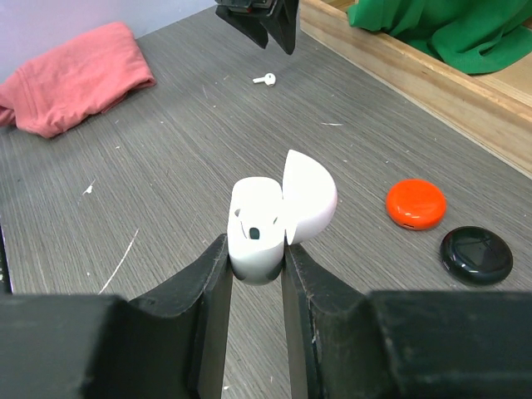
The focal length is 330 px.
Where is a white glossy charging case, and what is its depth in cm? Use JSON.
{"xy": [258, 216], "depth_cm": 11.7}
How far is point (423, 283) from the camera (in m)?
0.256
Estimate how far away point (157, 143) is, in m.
0.406
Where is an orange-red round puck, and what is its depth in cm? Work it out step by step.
Pixel: (416, 204)
Opposite edges: (386, 204), (446, 204)
Size in pixels = 446 - 386 = 60 px
Real size ≈ 4.9 cm
Distance from the camera = focal length * real size / size in pixels = 330 * 4.9 / 60 = 27.0 cm
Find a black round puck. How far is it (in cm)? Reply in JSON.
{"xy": [475, 253], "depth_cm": 24.6}
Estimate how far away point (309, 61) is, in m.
0.472
